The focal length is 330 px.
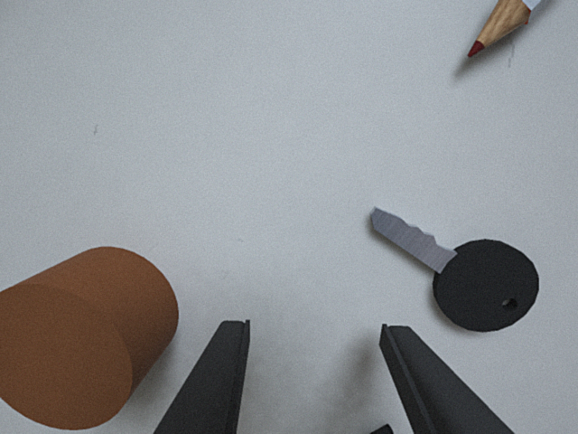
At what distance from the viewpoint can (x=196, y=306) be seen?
0.10 meters

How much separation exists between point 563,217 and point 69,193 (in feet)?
0.46

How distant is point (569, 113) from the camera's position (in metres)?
0.08

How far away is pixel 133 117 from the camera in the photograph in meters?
0.09

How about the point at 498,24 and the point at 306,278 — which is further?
the point at 306,278

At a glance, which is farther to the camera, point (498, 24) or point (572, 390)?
point (572, 390)

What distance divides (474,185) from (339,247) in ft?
0.13

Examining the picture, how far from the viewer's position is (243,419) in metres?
0.11

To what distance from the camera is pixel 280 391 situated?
10.9 centimetres

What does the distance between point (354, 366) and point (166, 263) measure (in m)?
0.07

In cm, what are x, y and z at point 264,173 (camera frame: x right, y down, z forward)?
(-0.7, -1.2, 9.2)

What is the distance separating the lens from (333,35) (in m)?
0.08

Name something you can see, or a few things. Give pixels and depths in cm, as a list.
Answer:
- cylinder (83, 336): 7.8 cm
- key (469, 275): 8.9 cm

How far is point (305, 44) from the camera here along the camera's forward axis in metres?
0.08

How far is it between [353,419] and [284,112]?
9.9 cm

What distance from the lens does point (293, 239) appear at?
9.6cm

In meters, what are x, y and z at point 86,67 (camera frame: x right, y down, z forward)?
(-0.055, -0.041, 0.090)
